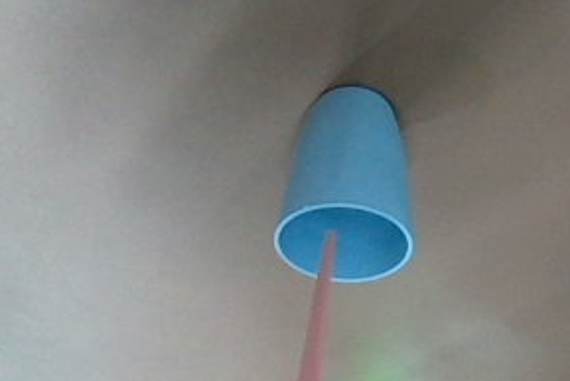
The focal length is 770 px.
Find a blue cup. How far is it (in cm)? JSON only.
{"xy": [348, 180], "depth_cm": 40.6}
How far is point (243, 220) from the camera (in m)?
0.597
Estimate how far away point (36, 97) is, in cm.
50.8
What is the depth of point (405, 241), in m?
0.424
